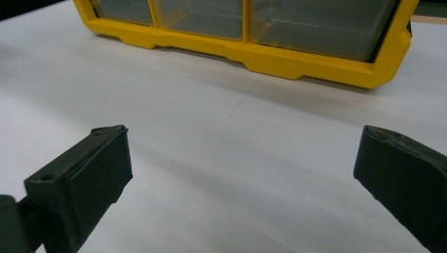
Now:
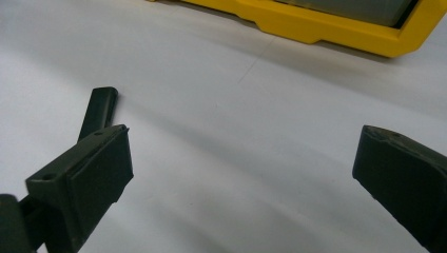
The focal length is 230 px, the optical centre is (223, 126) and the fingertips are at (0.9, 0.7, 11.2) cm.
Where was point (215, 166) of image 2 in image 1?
[205, 198]
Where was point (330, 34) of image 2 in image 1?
[312, 70]
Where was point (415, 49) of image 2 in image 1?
[390, 80]
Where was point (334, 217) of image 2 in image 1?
[325, 246]
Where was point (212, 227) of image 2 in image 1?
out of view
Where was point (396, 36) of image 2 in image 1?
[370, 69]
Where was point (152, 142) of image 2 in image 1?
[145, 177]
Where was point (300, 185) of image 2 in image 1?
[290, 214]
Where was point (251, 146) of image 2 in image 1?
[240, 177]
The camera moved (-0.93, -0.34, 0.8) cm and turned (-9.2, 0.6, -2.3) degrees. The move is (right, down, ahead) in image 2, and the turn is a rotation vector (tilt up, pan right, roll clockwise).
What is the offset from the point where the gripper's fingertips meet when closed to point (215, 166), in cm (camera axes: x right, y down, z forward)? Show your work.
Match in image 1: (205, 198)
Lens distortion: small
Without the rotation = (205, 198) rotated by (9.2, -0.6, 2.3) degrees = (201, 158)
Parallax in x = 201 - 215 = -14 px
Pixels from centre = 201 - 223 = -22 px
Depth = (focal length * move right - pixels from centre * move ahead) / parallax = (230 * (-0.93) - (-22) * 0.8) / (-14) = (-213.9 - (-17.6)) / (-14) = -196.3 / (-14) = 14.0 cm
Right of the camera = (x - centre x) * depth / focal length = (215 - 223) * 14.0 / 230 = -0.5 cm
Down from the camera = (y - centre y) * depth / focal length = (166 - 126) * 14.0 / 230 = 2.4 cm
From the fingertips = (right, down, depth) - fingertips = (-0.5, 2.4, 14.0) - (0.9, 0.7, 11.2) = (-1.4, 1.7, 2.8) cm
Between the fingers? no
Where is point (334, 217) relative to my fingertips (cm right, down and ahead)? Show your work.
Match in image 1: (325, 246)
Lens distortion: small
Without the rotation = (325, 246) rotated by (9.2, -0.6, 2.3) degrees = (312, 205)
Parallax in x = 312 - 334 = -22 px
Pixels from centre = 312 - 223 = 89 px
Depth = (focal length * move right - pixels from centre * move ahead) / parallax = (230 * (-0.93) - 89 * 0.8) / (-22) = (-213.9 - 71.2) / (-22) = -285.1 / (-22) = 13.0 cm
Right of the camera = (x - centre x) * depth / focal length = (334 - 223) * 13.0 / 230 = 6.3 cm
Down from the camera = (y - centre y) * depth / focal length = (217 - 126) * 13.0 / 230 = 5.1 cm
From the fingertips = (right, down, depth) - fingertips = (6.3, 5.1, 13.0) - (0.9, 0.7, 11.2) = (5.4, 4.4, 1.8) cm
Between the fingers? no
